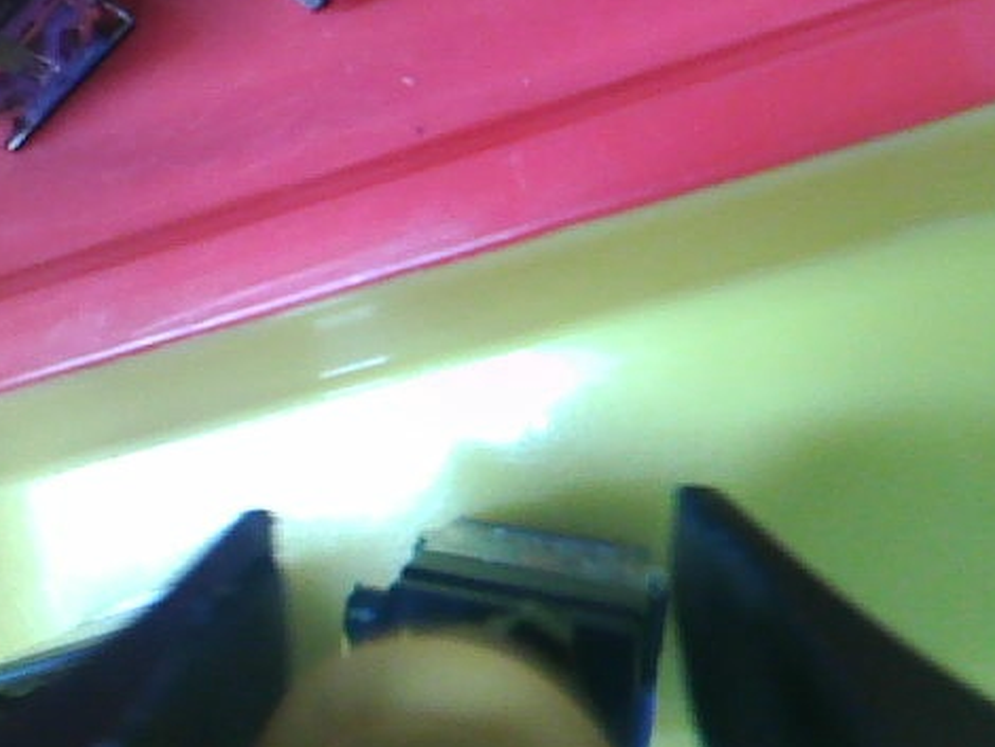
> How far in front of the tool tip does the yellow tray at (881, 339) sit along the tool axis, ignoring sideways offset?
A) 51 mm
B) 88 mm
A
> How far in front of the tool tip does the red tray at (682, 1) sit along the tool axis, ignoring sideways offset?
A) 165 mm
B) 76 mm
B
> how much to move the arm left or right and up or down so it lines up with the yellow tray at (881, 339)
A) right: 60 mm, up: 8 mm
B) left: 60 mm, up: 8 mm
A
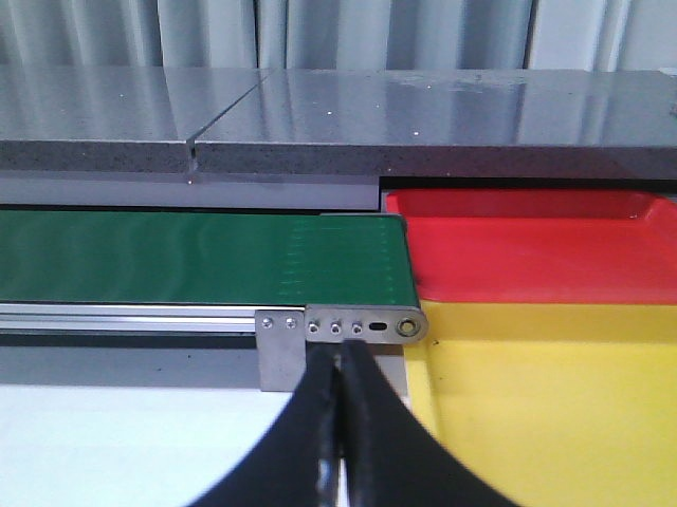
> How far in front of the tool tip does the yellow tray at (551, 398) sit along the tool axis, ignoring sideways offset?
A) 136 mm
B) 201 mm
B
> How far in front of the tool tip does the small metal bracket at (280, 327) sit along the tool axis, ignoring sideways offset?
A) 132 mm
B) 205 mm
B
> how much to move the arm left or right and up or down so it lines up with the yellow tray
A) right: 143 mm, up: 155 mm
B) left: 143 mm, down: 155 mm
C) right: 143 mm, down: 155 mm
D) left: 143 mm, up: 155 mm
C
